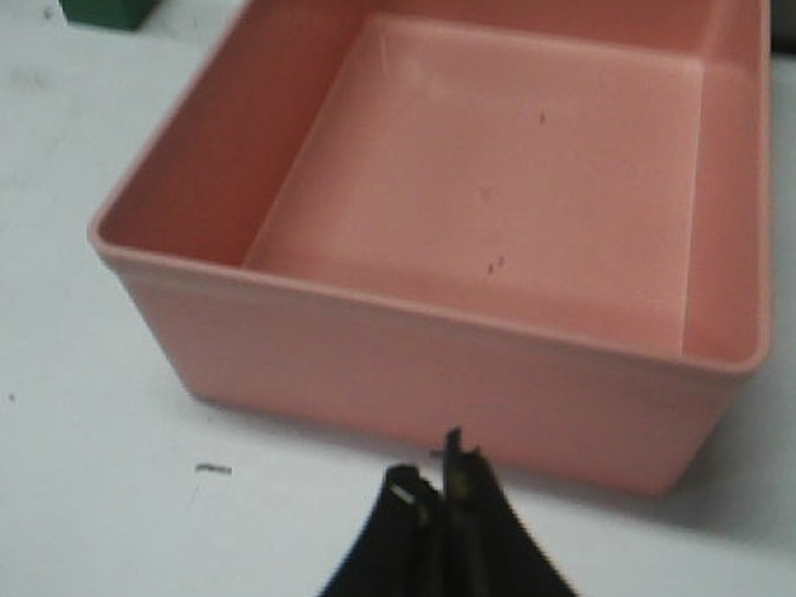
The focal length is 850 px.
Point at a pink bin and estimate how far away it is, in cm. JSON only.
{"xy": [454, 189], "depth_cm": 46.6}
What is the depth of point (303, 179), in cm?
47.2
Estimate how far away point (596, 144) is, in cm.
48.7
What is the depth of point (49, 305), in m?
0.42
